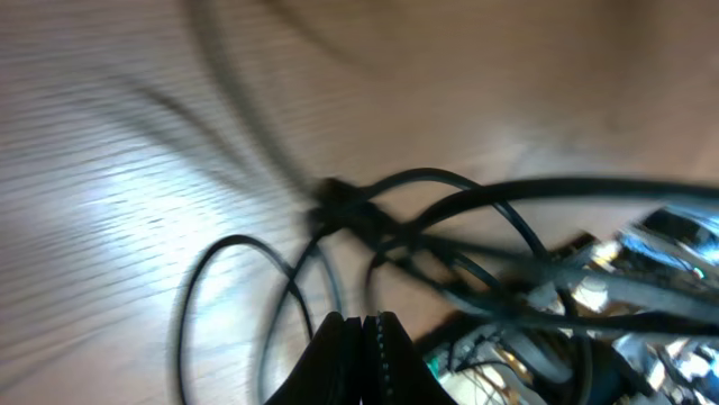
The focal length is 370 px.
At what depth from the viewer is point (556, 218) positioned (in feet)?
1.550

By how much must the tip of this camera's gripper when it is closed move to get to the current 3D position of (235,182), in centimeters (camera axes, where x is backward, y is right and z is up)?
(-11.7, -7.3, 4.6)

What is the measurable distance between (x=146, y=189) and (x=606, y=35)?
41.0cm

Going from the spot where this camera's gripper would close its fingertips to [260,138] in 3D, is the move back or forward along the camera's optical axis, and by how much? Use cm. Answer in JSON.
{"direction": "forward", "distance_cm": 11.3}

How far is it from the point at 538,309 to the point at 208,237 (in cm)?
40.3

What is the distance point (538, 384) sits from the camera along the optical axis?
40.6 cm

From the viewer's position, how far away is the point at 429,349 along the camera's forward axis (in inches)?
16.63

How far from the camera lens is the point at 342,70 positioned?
0.709ft

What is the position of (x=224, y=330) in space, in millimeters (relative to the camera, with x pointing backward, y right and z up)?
(-258, -98, -90)

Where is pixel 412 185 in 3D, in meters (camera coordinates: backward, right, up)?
(-0.295, 0.041, 0.015)

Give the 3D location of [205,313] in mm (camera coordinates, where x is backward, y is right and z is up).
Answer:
(-243, -105, -73)

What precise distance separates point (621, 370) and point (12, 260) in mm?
493

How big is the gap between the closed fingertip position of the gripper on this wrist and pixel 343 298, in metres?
0.224

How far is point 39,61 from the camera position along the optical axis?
14.4 cm

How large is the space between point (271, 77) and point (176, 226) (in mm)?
99

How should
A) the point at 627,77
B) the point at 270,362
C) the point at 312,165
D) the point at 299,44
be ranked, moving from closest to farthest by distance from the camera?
the point at 299,44 < the point at 312,165 < the point at 270,362 < the point at 627,77

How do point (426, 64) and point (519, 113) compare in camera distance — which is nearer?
point (426, 64)

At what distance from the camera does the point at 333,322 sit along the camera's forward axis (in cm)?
8.4

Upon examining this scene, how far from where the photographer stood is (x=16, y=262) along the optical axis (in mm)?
171

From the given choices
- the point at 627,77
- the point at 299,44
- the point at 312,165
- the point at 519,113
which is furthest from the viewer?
the point at 627,77

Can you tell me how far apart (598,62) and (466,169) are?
0.601ft

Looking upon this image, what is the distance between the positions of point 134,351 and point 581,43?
17.00 inches

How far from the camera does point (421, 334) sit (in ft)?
1.377

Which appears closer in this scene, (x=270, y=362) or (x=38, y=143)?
(x=38, y=143)

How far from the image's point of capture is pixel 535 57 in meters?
0.305

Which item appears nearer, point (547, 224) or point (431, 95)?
point (431, 95)

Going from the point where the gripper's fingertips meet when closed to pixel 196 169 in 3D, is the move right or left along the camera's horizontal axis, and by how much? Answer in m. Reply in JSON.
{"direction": "left", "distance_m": 0.089}
